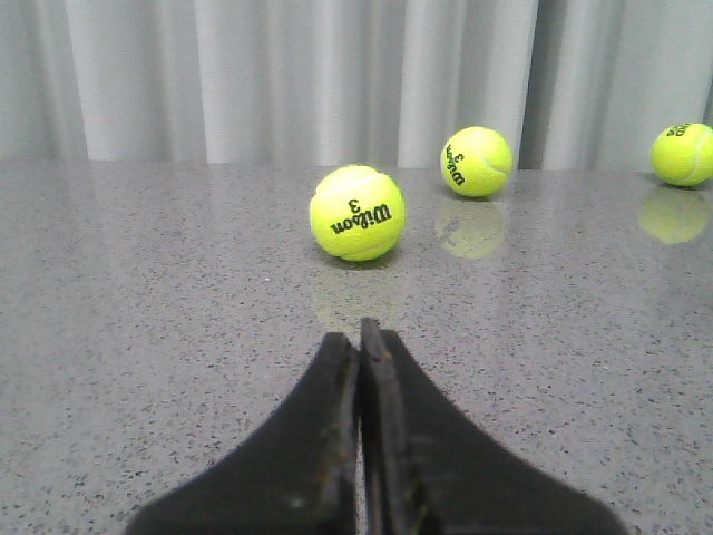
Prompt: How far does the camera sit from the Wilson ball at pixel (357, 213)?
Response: about 371 millimeters

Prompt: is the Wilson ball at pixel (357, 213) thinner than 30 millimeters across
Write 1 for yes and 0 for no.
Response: 0

